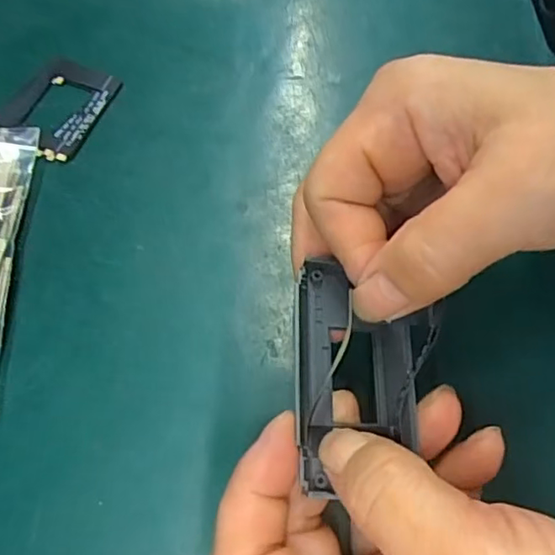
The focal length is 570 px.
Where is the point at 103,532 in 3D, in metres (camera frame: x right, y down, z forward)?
(-0.062, 0.090, 0.204)

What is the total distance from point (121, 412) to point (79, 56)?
0.195m

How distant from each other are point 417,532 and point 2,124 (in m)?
0.266

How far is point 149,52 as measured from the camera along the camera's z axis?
1.022 ft

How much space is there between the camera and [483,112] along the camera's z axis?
0.154 meters

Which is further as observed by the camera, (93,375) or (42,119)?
(42,119)

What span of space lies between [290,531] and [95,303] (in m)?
0.128

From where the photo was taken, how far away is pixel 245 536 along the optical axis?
5.82 inches

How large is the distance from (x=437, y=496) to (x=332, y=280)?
81 millimetres

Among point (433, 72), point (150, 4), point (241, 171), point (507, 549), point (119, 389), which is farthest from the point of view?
point (150, 4)

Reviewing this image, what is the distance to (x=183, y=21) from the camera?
31.9 cm

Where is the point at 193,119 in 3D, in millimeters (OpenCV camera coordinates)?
(-41, -78, 287)

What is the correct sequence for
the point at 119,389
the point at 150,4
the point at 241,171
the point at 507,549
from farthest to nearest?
the point at 150,4, the point at 241,171, the point at 119,389, the point at 507,549

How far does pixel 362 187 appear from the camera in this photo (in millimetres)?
176

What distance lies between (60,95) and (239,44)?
3.77 inches

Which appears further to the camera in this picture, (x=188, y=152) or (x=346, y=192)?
(x=188, y=152)

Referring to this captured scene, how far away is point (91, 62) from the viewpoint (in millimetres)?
306

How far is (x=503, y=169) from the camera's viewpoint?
0.479 feet

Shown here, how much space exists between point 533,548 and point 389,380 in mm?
72

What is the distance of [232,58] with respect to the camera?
30.3 centimetres

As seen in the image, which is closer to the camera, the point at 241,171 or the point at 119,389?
the point at 119,389

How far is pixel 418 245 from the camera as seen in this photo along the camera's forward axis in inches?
6.04

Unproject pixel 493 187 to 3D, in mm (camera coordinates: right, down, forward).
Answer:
(56, -23, 147)
